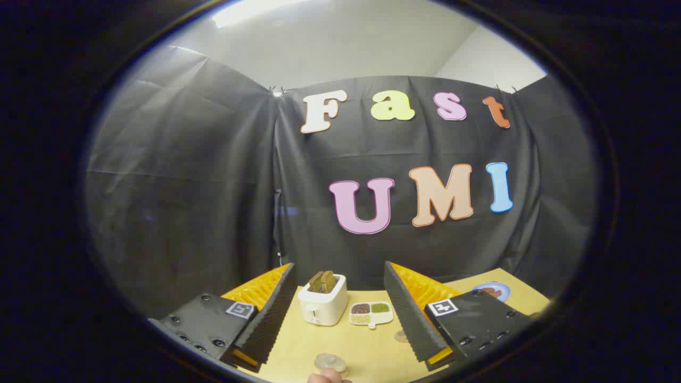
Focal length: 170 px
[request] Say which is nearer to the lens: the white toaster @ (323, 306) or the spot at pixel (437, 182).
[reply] The white toaster @ (323, 306).
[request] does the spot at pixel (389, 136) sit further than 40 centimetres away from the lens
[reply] Yep.
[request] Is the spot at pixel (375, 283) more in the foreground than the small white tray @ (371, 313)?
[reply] Nope.
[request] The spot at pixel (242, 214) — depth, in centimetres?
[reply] ~64.7 centimetres.
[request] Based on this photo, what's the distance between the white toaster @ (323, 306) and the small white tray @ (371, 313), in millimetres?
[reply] ~213 millimetres.
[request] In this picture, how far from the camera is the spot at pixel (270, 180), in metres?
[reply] ~0.841 metres.
